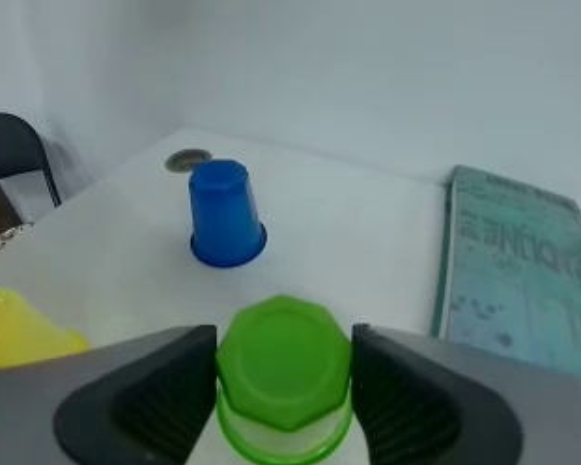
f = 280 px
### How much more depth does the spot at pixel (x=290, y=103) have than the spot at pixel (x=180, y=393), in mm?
278

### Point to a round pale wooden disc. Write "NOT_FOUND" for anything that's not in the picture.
NOT_FOUND

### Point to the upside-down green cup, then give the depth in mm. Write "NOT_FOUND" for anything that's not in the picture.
(x=284, y=376), 102 millimeters

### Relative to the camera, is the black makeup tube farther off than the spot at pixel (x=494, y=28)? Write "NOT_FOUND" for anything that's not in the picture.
NOT_FOUND

